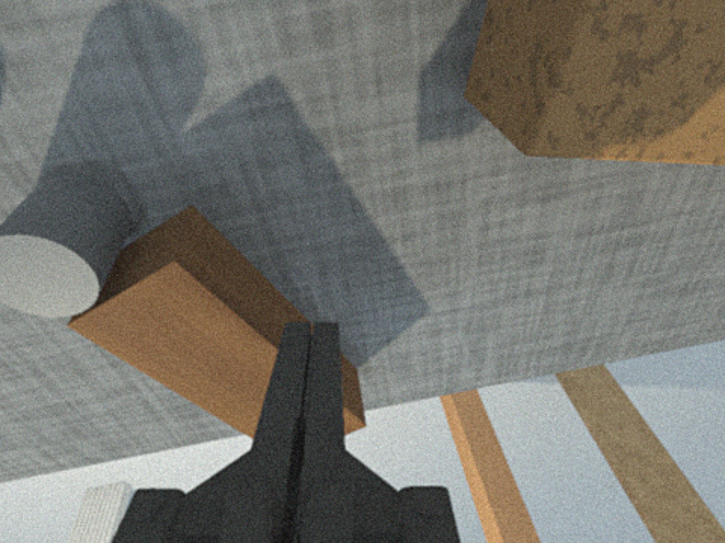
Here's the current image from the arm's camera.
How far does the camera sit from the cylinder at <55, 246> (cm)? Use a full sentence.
Relative to the camera, the cylinder at <55, 246> sits at a depth of 8.8 cm.
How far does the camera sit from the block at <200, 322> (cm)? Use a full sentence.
Relative to the camera, the block at <200, 322> sits at a depth of 11.0 cm.
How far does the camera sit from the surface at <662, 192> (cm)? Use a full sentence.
Relative to the camera, the surface at <662, 192> sits at a depth of 13.8 cm.
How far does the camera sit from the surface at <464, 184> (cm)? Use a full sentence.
Relative to the camera, the surface at <464, 184> sits at a depth of 12.5 cm.
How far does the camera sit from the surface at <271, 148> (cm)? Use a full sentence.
Relative to the camera, the surface at <271, 148> sits at a depth of 11.0 cm.
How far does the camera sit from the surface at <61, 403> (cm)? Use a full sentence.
Relative to the camera, the surface at <61, 403> sits at a depth of 16.1 cm.
